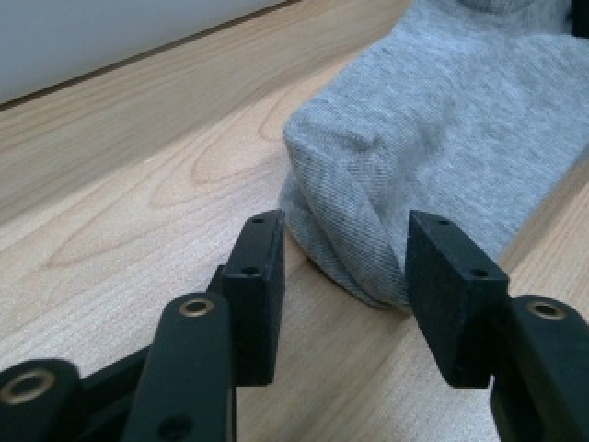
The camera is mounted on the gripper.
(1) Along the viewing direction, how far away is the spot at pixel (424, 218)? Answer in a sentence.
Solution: The camera is separated from the spot at pixel (424, 218) by 8.7 centimeters.
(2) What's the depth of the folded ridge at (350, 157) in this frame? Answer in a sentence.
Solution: The camera is separated from the folded ridge at (350, 157) by 9.2 centimeters.
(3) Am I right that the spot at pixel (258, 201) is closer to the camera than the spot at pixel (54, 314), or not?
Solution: no
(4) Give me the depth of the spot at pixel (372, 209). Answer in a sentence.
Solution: Relative to the camera, the spot at pixel (372, 209) sits at a depth of 8.9 centimeters.
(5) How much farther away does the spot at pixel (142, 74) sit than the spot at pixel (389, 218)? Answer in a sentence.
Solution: The spot at pixel (142, 74) sits deeper in the scene than the spot at pixel (389, 218), by 5.5 centimeters.
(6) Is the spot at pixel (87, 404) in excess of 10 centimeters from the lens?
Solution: no
